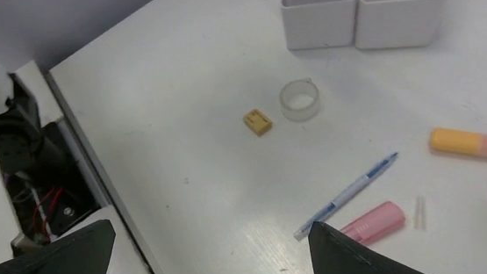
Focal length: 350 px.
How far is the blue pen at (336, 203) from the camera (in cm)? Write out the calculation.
Real span ≈ 14.6 cm
Edges: (296, 237), (398, 152)
Span in pixels = √((398 − 296)² + (237 − 152)²) = 133 px
Distance from the camera = focal length × real span / span in pixels = 350 × 14.6 / 133 = 38.4 cm
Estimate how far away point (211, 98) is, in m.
0.490
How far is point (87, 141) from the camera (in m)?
0.519
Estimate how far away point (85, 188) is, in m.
0.465
